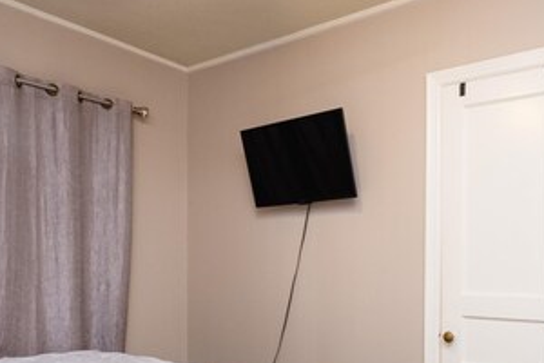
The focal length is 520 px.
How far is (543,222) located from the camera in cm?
208

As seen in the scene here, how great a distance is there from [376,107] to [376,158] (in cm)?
27

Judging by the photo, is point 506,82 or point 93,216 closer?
point 506,82

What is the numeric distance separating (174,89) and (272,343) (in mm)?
1896

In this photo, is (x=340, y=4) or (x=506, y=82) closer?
(x=506, y=82)

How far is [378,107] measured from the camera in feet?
9.20

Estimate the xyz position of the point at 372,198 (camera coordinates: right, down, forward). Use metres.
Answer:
(0.55, 0.09, 2.77)

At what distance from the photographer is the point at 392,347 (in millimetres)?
2554

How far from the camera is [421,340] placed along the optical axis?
2.43m

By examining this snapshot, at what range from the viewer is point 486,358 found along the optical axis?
2.17 metres

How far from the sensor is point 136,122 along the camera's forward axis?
12.3 feet

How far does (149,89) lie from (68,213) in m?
1.04

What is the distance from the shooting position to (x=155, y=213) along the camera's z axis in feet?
12.3

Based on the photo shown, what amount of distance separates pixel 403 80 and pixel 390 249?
2.87 feet

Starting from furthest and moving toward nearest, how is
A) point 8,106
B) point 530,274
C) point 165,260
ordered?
point 165,260
point 8,106
point 530,274

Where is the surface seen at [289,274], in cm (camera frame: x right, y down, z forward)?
(12, 57, 316)

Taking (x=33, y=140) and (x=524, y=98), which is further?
(x=33, y=140)

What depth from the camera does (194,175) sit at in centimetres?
389

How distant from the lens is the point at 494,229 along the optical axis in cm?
223

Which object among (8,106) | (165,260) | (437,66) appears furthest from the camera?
(165,260)

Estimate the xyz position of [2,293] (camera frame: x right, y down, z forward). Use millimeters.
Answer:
(-1301, 583, 2934)

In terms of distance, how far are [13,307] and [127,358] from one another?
26.7 inches

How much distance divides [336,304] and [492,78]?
1.44 m
